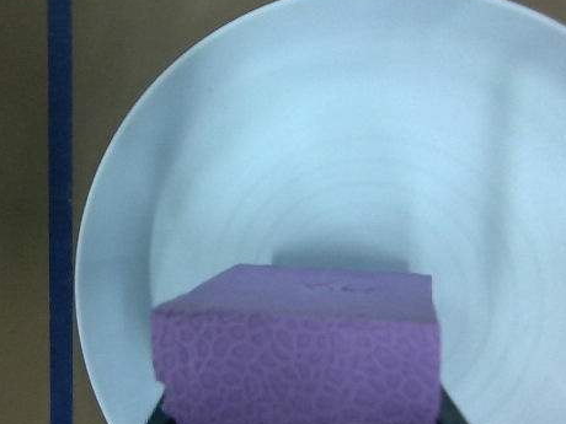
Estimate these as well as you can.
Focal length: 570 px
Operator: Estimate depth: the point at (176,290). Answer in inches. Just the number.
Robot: 8.1
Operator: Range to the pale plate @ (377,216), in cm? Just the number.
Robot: 19.1
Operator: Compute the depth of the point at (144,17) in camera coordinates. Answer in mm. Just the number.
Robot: 200
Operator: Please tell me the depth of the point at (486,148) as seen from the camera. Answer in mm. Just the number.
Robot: 182
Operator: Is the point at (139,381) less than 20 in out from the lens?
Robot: yes
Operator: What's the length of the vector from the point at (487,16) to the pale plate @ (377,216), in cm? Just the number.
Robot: 6.9
